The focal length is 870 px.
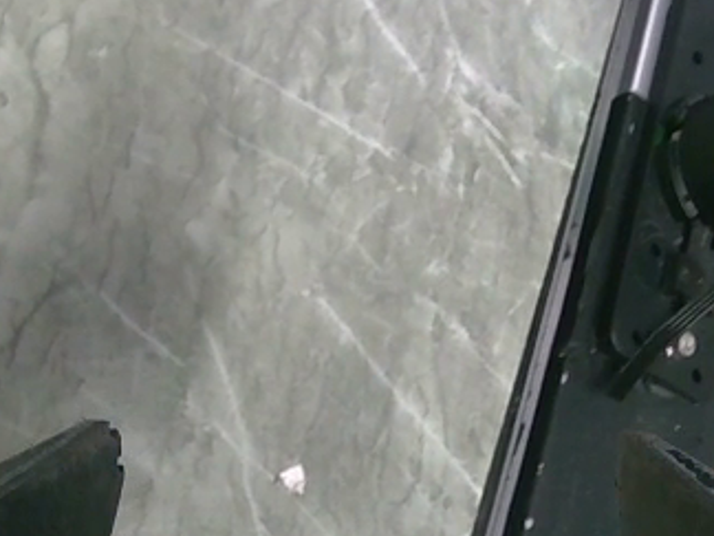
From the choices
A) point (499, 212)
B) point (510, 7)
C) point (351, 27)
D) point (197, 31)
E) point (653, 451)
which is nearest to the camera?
point (653, 451)

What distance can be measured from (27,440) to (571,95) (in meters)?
0.250

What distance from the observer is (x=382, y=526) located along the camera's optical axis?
277 mm

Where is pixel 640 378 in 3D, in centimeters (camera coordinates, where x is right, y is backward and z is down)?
(11.4, -33.9, 4.4)

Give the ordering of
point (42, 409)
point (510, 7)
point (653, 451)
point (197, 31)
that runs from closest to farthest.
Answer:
point (653, 451) < point (42, 409) < point (197, 31) < point (510, 7)

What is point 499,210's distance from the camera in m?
0.329

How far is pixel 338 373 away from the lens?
10.99 inches

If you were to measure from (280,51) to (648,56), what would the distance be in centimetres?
18.3

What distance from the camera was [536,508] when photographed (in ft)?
1.019

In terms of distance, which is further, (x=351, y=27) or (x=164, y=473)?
(x=351, y=27)

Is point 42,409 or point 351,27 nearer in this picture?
point 42,409

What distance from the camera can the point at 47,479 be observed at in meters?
0.120

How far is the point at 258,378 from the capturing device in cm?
26.4

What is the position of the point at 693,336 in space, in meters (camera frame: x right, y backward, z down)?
(0.143, -0.358, 0.029)

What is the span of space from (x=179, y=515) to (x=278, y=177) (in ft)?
0.357

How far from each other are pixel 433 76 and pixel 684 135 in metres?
0.117

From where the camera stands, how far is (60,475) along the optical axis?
124mm

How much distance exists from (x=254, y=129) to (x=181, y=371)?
0.265 ft

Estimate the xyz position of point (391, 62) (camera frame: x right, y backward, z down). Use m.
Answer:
(0.013, -0.313, -0.072)

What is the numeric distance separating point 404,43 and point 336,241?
82 millimetres

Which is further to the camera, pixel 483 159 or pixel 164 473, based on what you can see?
pixel 483 159

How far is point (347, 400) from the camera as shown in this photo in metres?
0.279

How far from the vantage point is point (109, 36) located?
0.852 ft
